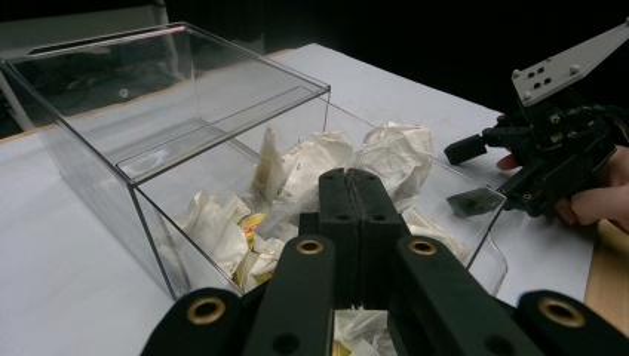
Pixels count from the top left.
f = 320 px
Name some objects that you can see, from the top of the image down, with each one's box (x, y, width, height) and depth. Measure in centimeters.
1. clear plastic box: [1, 22, 502, 276], 33.4 cm
2. crumpled white paper: [252, 126, 34, 77], 23.2 cm
3. crumpled white paper: [174, 190, 77, 86], 19.4 cm
4. crumpled white paper: [402, 208, 64, 53], 20.7 cm
5. yellow wrapper: [239, 214, 27, 34], 21.7 cm
6. crumpled white paper: [237, 236, 48, 56], 18.2 cm
7. crumpled white paper: [334, 309, 64, 47], 15.6 cm

